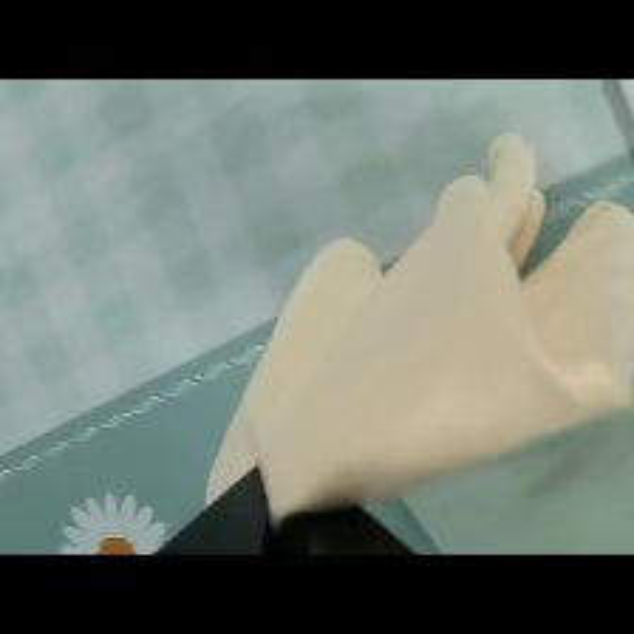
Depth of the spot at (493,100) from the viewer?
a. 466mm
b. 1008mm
a

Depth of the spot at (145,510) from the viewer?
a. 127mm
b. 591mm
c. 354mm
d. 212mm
b

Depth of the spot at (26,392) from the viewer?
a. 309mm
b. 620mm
b

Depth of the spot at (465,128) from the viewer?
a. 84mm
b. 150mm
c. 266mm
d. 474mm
d

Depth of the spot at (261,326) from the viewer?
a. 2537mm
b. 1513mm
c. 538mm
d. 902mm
c

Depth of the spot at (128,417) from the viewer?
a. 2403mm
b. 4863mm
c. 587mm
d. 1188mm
c

